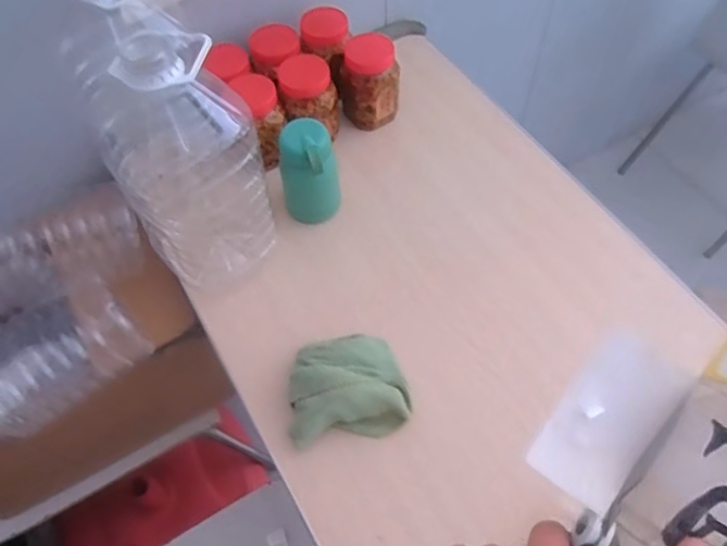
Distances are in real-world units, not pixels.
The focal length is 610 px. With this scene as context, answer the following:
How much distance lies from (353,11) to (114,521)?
1021 mm

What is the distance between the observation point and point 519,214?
0.847 m

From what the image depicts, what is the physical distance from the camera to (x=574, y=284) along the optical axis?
0.776 m

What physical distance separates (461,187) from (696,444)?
2.019 feet

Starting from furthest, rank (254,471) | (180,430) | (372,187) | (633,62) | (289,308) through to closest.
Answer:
1. (633,62)
2. (254,471)
3. (180,430)
4. (372,187)
5. (289,308)

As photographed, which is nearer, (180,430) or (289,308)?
(289,308)

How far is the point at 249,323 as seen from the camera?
0.757 metres

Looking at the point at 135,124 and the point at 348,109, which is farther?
the point at 348,109

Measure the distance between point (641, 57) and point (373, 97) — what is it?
0.974 metres

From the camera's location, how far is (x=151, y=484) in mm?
1193

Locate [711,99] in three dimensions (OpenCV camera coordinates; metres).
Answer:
(1.115, -0.556, 1.954)

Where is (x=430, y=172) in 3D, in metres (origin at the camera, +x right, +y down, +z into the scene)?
(0.100, -0.149, 0.905)

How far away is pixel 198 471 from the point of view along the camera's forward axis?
1.231 m

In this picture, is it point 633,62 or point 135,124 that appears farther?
point 633,62

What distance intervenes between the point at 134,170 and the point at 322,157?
22.5cm

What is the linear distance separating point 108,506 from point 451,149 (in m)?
0.914

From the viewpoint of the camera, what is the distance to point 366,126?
932 millimetres

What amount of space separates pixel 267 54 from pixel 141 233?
11.99 inches

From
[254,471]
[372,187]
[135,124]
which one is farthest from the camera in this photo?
[254,471]

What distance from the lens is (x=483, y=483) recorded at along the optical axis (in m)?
0.641

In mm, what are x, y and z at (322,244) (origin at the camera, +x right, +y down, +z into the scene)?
(-56, -39, 824)

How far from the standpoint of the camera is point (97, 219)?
0.788 m

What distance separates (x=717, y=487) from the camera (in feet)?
0.984
